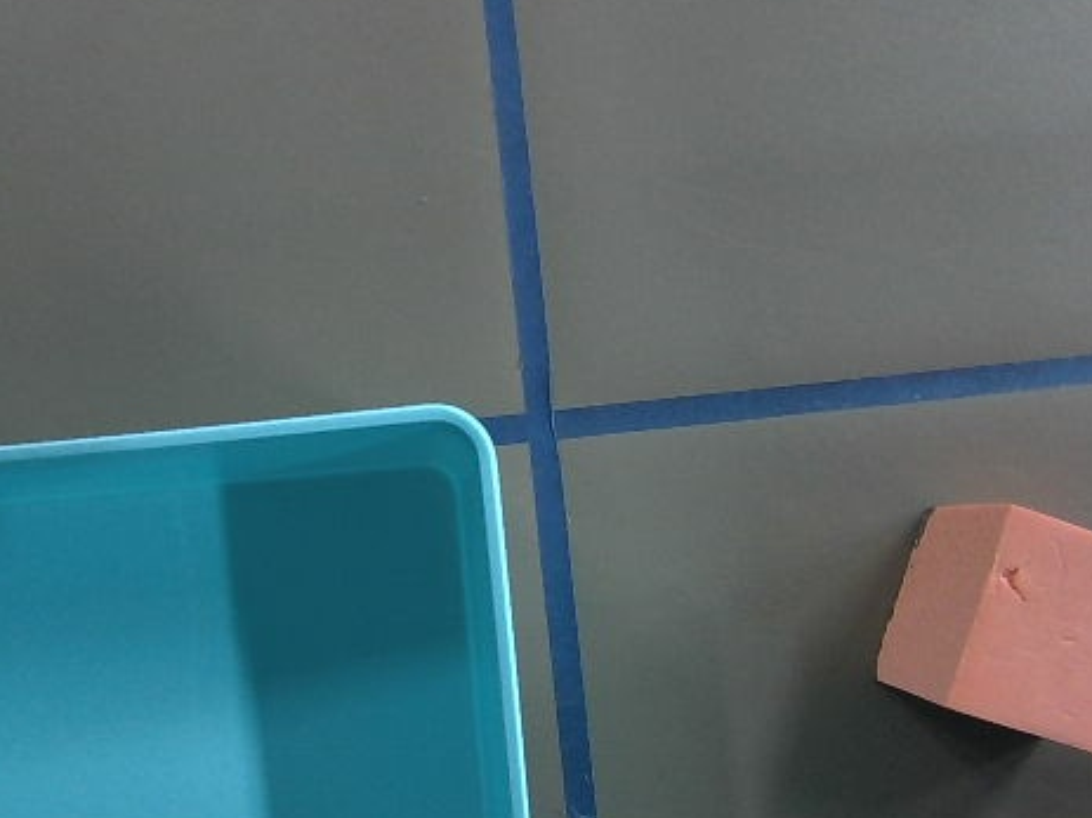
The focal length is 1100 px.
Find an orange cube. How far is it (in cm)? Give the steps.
Position in the image: (1043, 630)
Endpoints: (1010, 728), (1078, 527)
Span in pixels = sqrt((1078 - 1010)^2 + (728 - 527)^2) = 212 px
Actual span: about 6.0 cm
Distance from the camera = focal length * actual span / span in pixels = 1100 * 6.0 / 212 = 31.1 cm
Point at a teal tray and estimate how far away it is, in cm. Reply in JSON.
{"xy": [67, 750], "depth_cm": 36.5}
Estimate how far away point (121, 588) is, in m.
0.36
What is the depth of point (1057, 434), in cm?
36.8
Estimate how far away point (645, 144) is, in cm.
36.6
